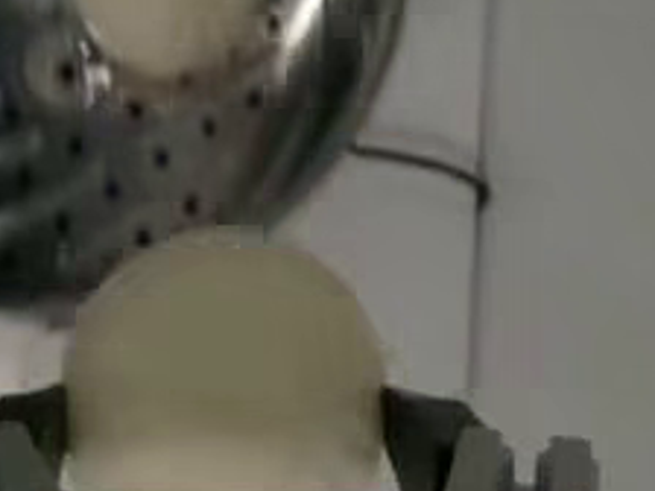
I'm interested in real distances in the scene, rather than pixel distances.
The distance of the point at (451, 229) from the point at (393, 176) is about 48 millimeters.
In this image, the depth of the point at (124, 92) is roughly 382 millimeters.
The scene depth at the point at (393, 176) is 591 millimeters.
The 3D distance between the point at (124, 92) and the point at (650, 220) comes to 403 millimeters.
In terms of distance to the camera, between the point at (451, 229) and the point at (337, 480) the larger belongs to the point at (451, 229).
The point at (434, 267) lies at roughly 593 millimeters from the camera.
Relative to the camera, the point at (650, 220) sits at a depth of 659 millimeters.
